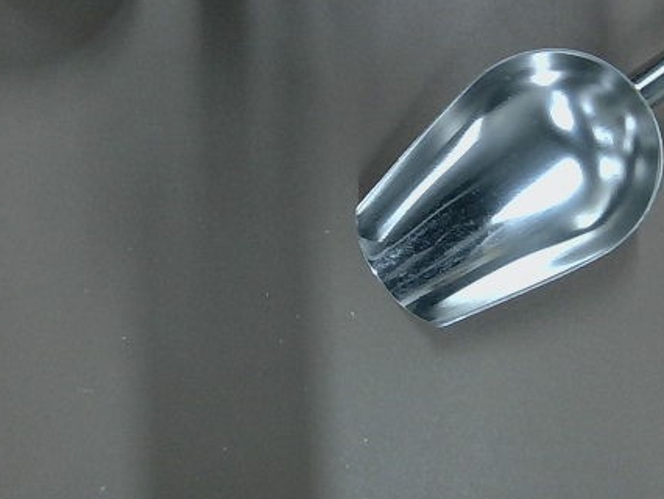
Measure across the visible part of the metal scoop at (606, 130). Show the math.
Real size ≈ 7.9 cm
Endpoints: (566, 50), (647, 210)
Size in pixels = √((647 − 566)² + (210 − 50)²) = 179 px
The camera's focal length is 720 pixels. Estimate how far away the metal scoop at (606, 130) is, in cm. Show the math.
Depth = focal length × real size / size in pixels = 720 × 7.9 / 179 = 31.8 cm
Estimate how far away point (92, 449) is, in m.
0.359
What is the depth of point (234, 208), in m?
0.358
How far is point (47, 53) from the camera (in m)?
0.359
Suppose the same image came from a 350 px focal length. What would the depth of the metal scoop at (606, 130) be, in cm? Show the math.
Depth = focal length × real size / size in pixels = 350 × 7.9 / 179 = 15.4 cm
